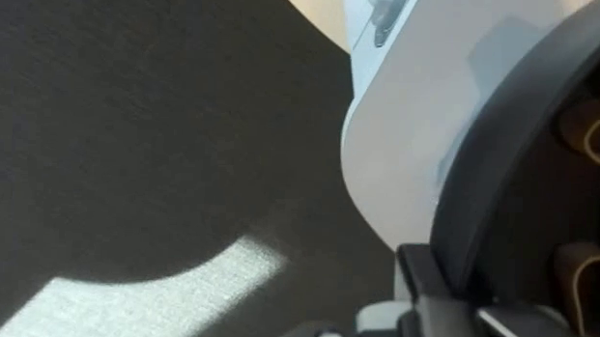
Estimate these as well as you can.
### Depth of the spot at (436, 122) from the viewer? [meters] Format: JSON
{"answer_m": 0.383}

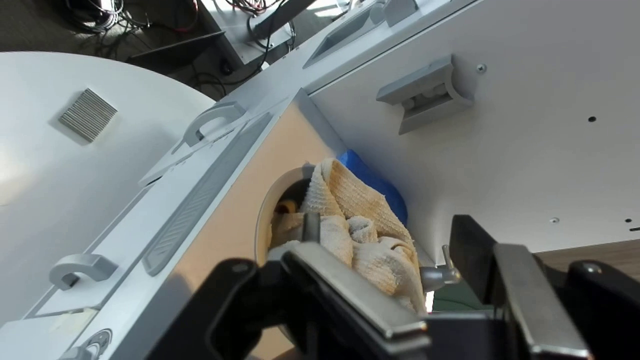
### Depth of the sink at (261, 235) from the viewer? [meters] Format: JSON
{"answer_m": 0.277}

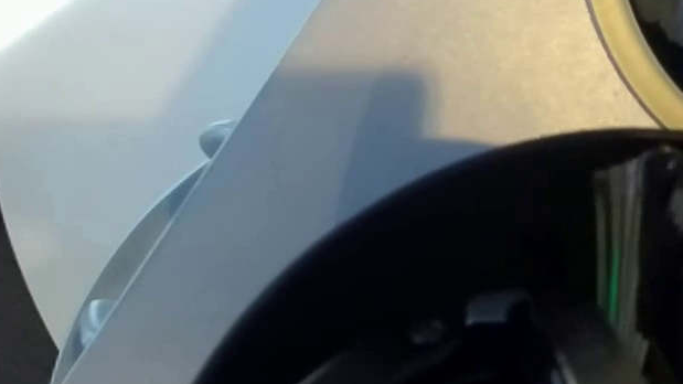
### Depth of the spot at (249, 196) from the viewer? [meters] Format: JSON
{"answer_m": 0.227}

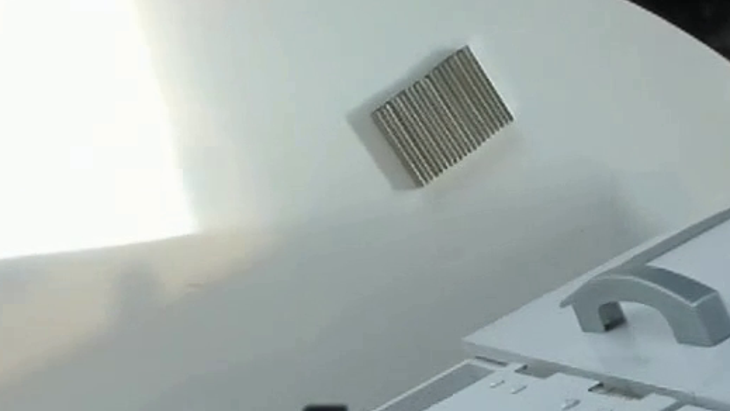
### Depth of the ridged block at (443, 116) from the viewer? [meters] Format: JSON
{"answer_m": 0.689}

